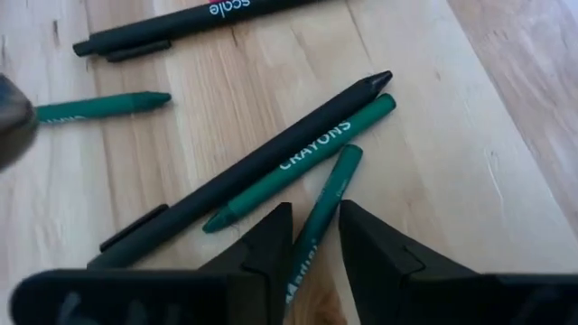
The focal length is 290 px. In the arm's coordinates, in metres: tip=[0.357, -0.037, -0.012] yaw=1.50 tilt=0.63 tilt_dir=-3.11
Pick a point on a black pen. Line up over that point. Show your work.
Black pen: at (245, 171)
Going straight down, the gripper lands at: (318, 216)
Offset right in the image: about -0.027 m
Offset up in the image: about 0.016 m
Image right, in the arm's axes = (cos(yaw), sin(yaw)) = (cos(1.50), sin(1.50)) = (0.071, 0.997)
Image up, in the arm's axes = (-sin(yaw), cos(yaw)) = (-0.997, 0.071)
Move = offset right * image right + offset up * image up = -0.027 * (0.071, 0.997) + 0.016 * (-0.997, 0.071) = (-0.018, -0.026) m
Target = tip + move = (0.357, -0.037) + (-0.018, -0.026) = (0.339, -0.063) m
Length of the move = sqrt((-0.018)^2 + (-0.026)^2) = 0.032 m
Already lined up (within 0.02 m)? 0.032 >= 0.02, so no
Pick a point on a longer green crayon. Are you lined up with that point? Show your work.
Longer green crayon: at (302, 164)
Going straight down, the gripper lands at: (318, 216)
Offset right in the image: about -0.005 m
Offset up in the image: about 0.019 m
Image right, in the arm's axes = (cos(yaw), sin(yaw)) = (cos(1.50), sin(1.50)) = (0.071, 0.997)
Image up, in the arm's axes = (-sin(yaw), cos(yaw)) = (-0.997, 0.071)
Move = offset right * image right + offset up * image up = -0.005 * (0.071, 0.997) + 0.019 * (-0.997, 0.071) = (-0.019, -0.004) m
Target = tip + move = (0.357, -0.037) + (-0.019, -0.004) = (0.338, -0.041) m
Length of the move = sqrt((-0.019)^2 + (-0.004)^2) = 0.019 m
Lined up (within 0.02 m)? 0.019 < 0.02, so yes
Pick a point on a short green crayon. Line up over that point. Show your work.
Short green crayon: at (324, 209)
Going straight down, the gripper lands at: (318, 216)
Offset right in the image: about 0.003 m
Offset up in the image: about 0.002 m
Image right, in the arm's axes = (cos(yaw), sin(yaw)) = (cos(1.50), sin(1.50)) = (0.071, 0.997)
Image up, in the arm's axes = (-sin(yaw), cos(yaw)) = (-0.997, 0.071)
Move = offset right * image right + offset up * image up = 0.003 * (0.071, 0.997) + 0.002 * (-0.997, 0.071) = (-0.002, 0.003) m
Target = tip + move = (0.357, -0.037) + (-0.002, 0.003) = (0.355, -0.034) m
Length of the move = sqrt((-0.002)^2 + 0.003^2) = 0.004 m
Already lined up (within 0.02 m)? 0.004 < 0.02, so yes
